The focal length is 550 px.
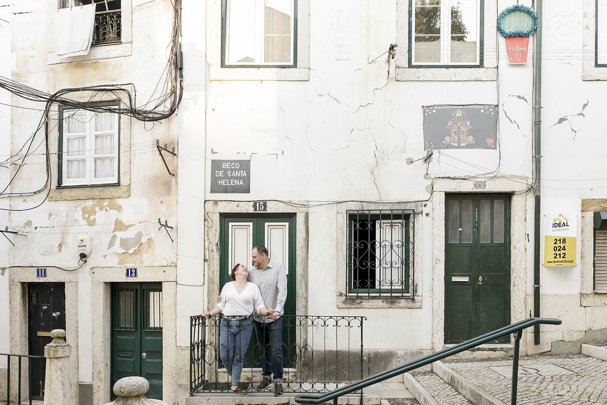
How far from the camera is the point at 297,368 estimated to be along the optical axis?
7.21 metres

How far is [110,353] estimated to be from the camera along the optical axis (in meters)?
8.05

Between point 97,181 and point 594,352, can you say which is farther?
point 97,181

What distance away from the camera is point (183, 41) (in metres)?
7.57

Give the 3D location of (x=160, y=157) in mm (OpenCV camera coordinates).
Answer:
(-1996, -626, 7734)

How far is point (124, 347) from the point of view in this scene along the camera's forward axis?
8.03 meters

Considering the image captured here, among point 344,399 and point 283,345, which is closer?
point 344,399

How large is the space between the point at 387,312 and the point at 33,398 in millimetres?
5507

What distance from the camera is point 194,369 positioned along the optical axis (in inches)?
271

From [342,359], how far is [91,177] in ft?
14.6

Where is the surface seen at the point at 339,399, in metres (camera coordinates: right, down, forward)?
(0.41, 2.26, 6.35)

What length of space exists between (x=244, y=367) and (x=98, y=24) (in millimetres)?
5392

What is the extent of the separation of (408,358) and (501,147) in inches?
118

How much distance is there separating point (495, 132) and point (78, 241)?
5.99m

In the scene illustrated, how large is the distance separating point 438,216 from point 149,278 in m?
4.04

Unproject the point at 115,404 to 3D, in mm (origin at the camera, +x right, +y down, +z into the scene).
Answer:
(-1214, 1303, 3562)

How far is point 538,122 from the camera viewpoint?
712cm

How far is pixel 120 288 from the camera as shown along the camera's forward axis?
26.6 ft

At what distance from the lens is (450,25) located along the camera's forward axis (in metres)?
7.43

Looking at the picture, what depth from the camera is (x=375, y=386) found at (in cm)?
684
